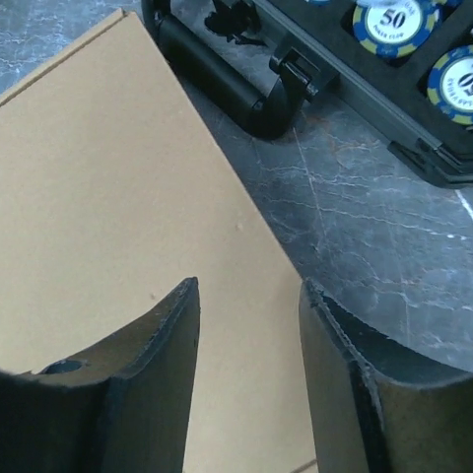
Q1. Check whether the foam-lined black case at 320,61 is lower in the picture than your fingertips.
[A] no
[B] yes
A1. A

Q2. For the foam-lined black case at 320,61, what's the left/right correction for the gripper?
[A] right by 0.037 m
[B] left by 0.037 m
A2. A

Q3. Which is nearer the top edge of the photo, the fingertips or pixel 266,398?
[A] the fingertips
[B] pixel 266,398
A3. A

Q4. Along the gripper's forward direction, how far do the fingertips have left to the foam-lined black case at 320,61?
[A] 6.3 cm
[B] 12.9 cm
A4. B

